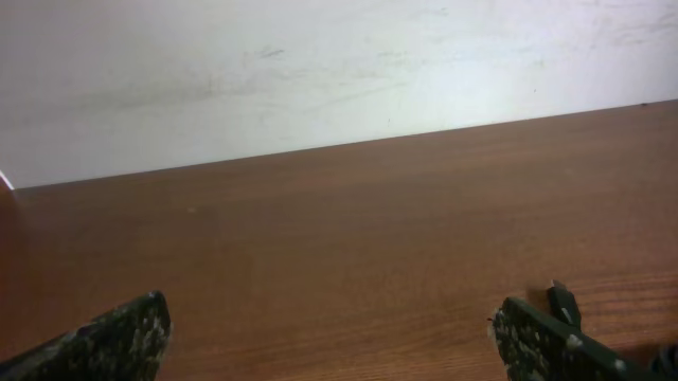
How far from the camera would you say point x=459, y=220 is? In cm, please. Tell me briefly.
The camera sees point x=459, y=220 at a depth of 40.1 cm.

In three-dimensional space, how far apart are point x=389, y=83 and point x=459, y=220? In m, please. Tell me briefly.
The distance separating point x=389, y=83 and point x=459, y=220 is roughly 0.290 m.

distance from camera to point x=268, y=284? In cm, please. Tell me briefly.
In camera coordinates, point x=268, y=284 has a depth of 34.7 cm.

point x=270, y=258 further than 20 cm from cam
Yes

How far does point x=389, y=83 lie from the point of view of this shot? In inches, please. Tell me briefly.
Point x=389, y=83 is at a depth of 23.0 in.

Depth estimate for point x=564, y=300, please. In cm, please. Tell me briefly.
Measured from the camera, point x=564, y=300 is 27.3 cm away.

